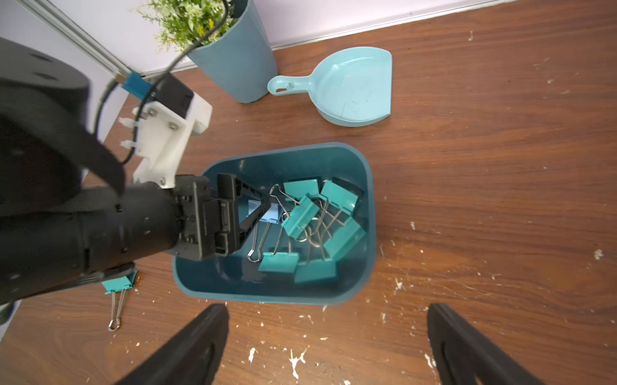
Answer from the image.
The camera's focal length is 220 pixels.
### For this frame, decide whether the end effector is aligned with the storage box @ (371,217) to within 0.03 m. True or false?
false

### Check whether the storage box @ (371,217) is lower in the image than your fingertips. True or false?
false

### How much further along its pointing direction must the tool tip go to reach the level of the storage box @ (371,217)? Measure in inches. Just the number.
4.8

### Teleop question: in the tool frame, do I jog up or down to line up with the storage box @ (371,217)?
down

